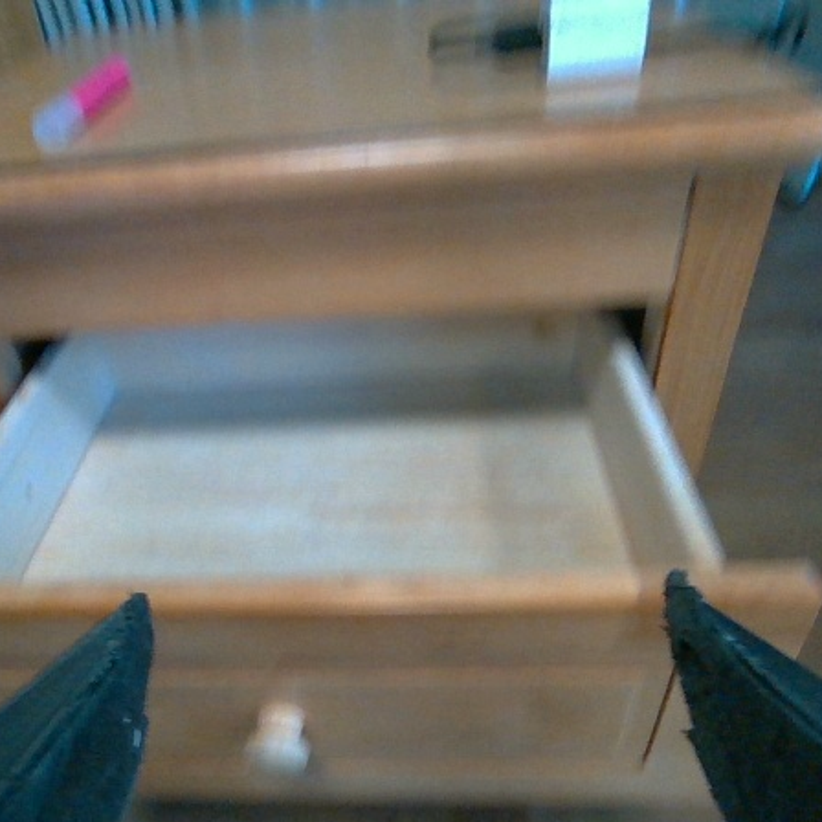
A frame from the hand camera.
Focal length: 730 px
horizontal and vertical end effector correction for the drawer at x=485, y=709 = Right 5 centimeters, down 15 centimeters
horizontal and vertical end effector correction for the small round knob = Left 3 centimeters, down 17 centimeters
forward distance from fingertips along the gripper's pointing direction to the drawer = 11 centimeters
